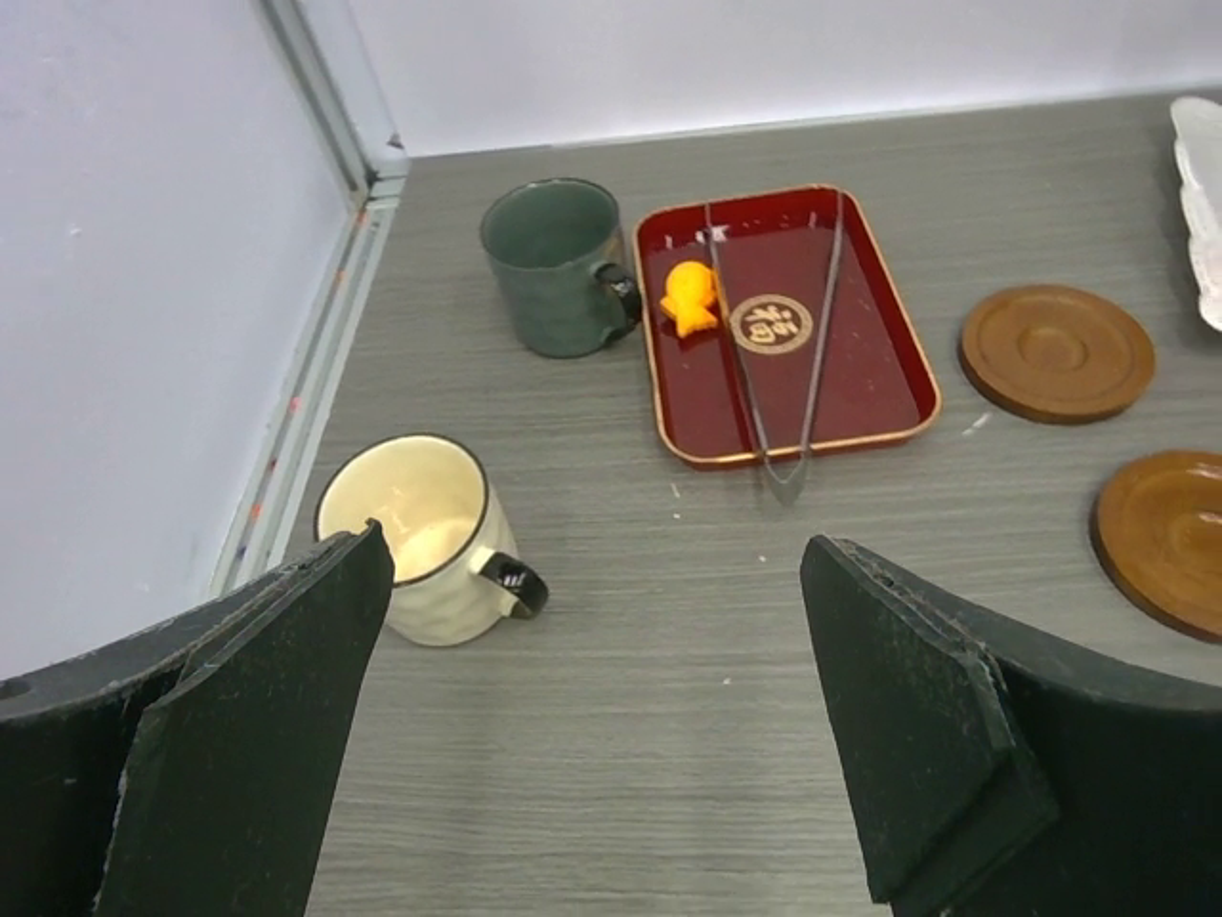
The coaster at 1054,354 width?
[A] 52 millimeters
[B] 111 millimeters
B

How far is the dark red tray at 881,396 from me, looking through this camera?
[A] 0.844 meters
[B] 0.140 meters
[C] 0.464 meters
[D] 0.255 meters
C

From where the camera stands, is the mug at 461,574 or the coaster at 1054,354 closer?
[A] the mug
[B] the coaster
A

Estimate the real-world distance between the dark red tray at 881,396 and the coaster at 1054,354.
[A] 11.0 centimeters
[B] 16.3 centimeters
A

